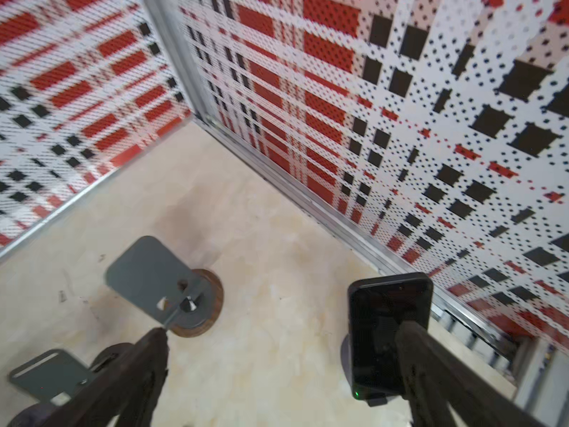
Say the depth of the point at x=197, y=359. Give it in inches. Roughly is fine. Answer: That's 13in.
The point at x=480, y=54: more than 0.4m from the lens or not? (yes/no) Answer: no
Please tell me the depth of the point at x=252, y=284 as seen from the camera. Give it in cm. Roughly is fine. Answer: Estimated at 38cm.
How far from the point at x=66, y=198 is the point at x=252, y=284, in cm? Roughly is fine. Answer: Looks like 46cm.
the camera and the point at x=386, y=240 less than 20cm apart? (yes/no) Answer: no
